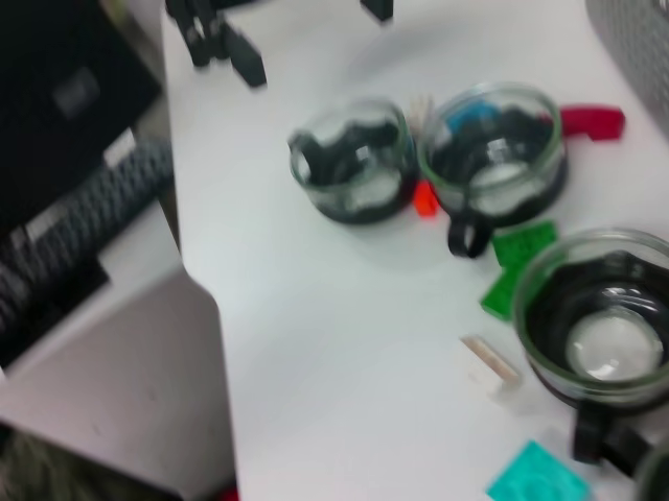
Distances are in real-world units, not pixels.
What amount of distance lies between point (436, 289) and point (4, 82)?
21.36 inches

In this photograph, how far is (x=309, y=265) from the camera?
16.07 inches

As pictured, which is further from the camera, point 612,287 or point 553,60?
point 553,60

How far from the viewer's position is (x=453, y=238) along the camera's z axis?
34.8cm

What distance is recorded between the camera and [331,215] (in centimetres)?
39.6

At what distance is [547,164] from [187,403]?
0.759m

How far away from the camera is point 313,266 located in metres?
0.407

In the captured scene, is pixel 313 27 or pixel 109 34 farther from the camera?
pixel 109 34

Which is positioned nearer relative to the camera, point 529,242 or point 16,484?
point 529,242

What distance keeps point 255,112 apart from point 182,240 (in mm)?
130

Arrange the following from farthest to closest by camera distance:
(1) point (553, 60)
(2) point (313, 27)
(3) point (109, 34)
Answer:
1. (3) point (109, 34)
2. (2) point (313, 27)
3. (1) point (553, 60)

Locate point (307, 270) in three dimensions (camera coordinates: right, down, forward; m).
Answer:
(-0.021, 0.011, 0.407)

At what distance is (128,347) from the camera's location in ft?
2.725

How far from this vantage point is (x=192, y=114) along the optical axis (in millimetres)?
563

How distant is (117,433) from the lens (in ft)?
3.068

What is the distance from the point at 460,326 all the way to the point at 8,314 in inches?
26.33

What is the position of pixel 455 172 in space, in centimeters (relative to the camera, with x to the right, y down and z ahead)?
(6.9, -4.9, 38.3)

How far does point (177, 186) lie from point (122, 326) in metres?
0.356

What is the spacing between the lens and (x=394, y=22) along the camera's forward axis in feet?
1.692

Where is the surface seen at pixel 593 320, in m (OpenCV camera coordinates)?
(0.124, 0.033, 0.313)

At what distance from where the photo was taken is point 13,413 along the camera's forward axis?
81.2 centimetres

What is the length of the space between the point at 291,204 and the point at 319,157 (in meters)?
0.045

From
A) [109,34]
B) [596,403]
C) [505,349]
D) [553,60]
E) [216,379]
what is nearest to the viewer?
[596,403]
